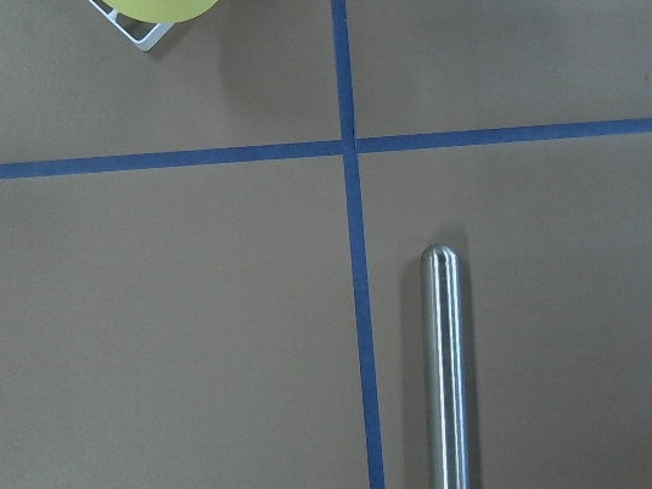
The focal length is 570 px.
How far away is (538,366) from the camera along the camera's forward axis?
0.376 m

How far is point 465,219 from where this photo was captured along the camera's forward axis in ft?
1.234

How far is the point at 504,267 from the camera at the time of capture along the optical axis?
376mm

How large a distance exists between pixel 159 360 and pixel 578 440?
280 mm

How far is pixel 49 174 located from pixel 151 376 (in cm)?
14.7

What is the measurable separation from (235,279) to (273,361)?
5.9cm

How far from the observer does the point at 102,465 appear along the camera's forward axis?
36.6 centimetres

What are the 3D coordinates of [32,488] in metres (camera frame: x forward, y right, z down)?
(0.364, -0.188, 0.157)

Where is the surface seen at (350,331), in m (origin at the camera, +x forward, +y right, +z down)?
(0.372, 0.016, 0.057)

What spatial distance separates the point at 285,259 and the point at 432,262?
0.095m

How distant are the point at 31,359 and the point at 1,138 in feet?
0.476

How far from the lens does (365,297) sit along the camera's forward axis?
37.3 centimetres

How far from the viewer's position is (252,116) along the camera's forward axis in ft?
1.223

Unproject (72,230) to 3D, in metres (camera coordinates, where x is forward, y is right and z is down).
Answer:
(0.368, -0.165, -0.009)

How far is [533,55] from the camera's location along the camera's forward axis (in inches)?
14.94

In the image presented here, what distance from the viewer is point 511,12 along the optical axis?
38.0 cm

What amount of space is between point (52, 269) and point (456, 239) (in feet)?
0.868

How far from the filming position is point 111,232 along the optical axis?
14.52 inches
